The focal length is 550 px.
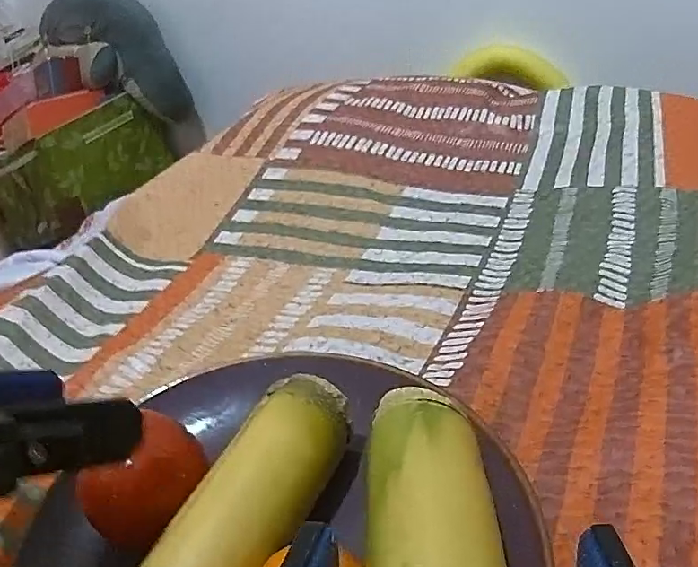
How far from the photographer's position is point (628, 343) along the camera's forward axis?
230 mm

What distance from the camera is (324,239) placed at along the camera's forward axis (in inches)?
14.89

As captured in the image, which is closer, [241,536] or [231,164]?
[241,536]

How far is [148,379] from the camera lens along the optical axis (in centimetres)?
28.4

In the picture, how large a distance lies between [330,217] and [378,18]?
100.4 centimetres

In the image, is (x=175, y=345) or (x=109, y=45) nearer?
(x=175, y=345)

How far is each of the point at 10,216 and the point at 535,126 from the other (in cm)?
155.8

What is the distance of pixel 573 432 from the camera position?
0.20m

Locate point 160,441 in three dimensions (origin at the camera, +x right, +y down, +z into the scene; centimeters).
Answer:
(-6.4, 4.9, 17.1)

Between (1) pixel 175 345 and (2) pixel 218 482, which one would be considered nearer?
(2) pixel 218 482

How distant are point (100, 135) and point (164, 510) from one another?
4.861 feet

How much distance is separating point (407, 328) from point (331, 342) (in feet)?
0.13

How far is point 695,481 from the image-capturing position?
0.16m

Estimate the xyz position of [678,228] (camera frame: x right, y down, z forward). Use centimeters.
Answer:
(19.2, -4.1, 29.0)

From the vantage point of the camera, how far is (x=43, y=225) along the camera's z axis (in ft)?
4.62

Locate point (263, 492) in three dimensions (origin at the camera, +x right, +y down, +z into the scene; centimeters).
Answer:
(-2.8, 6.2, 16.0)

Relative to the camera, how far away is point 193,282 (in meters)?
0.36

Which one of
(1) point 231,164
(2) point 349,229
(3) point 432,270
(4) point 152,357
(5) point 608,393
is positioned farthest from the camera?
(1) point 231,164

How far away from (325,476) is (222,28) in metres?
1.48

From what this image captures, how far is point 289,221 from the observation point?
39.9cm

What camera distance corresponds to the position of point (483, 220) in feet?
1.19

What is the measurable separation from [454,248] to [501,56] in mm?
935

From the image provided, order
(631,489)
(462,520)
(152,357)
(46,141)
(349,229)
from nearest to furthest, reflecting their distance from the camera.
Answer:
(462,520), (631,489), (152,357), (349,229), (46,141)
